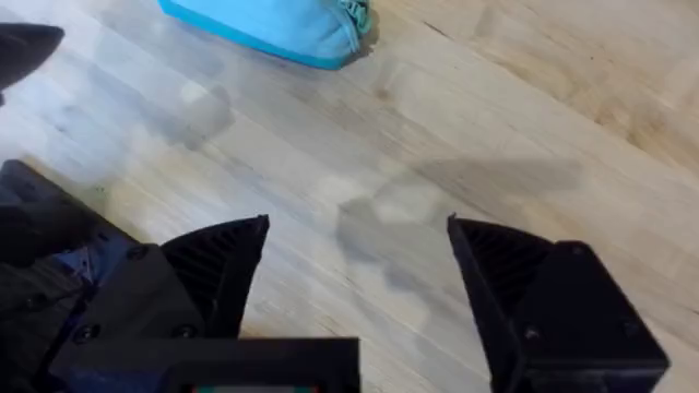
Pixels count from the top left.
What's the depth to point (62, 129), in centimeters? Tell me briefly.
That's 47.6 cm.
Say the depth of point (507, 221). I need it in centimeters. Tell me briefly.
The depth is 41.3 cm.
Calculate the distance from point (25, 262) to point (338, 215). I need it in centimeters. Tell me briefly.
About 32.2 cm.
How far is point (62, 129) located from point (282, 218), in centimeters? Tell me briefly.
Best guess: 28.9 cm.
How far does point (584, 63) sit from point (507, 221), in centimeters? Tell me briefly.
Roughly 17.2 cm in a straight line.
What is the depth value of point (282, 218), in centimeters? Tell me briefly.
The depth is 44.6 cm.
